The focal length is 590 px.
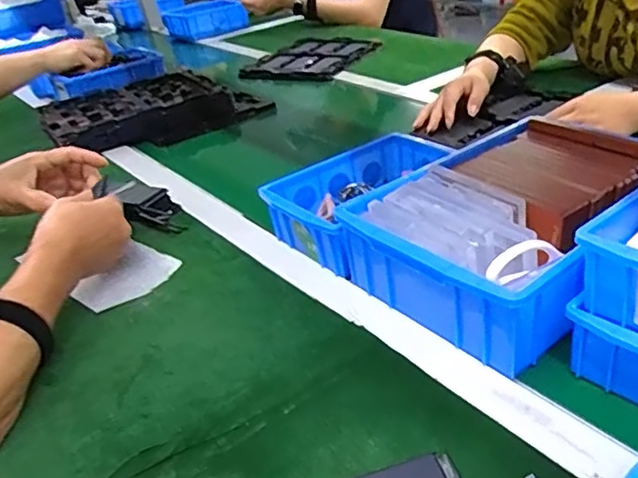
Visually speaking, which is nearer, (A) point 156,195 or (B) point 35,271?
(B) point 35,271

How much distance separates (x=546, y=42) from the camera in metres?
1.036

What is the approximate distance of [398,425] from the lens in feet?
1.323

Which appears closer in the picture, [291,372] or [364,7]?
[291,372]

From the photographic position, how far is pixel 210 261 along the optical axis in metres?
0.650

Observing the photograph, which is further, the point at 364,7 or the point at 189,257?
the point at 364,7

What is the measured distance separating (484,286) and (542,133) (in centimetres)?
29.9

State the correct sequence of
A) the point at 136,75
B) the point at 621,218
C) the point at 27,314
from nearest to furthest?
the point at 621,218
the point at 27,314
the point at 136,75

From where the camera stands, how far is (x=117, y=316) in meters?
0.586

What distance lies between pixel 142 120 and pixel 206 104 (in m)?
0.108

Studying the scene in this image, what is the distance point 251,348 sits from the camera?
0.504 metres

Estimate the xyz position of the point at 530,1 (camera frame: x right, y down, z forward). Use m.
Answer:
(0.371, -0.413, 1.024)

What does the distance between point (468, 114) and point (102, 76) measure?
75.8 cm

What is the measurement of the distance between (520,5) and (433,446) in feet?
2.966

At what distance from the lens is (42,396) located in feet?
1.633

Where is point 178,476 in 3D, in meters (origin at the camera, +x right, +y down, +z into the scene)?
(-0.092, 0.158, 0.398)

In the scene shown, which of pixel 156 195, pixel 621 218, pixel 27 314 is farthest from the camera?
pixel 156 195

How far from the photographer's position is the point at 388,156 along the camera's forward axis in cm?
71.2

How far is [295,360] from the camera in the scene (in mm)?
479

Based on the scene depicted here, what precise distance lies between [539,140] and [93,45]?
3.196 ft

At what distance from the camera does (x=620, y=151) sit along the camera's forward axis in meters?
0.546

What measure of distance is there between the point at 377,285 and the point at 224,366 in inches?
5.86

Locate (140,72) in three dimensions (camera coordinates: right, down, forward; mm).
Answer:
(-348, -327, 1253)
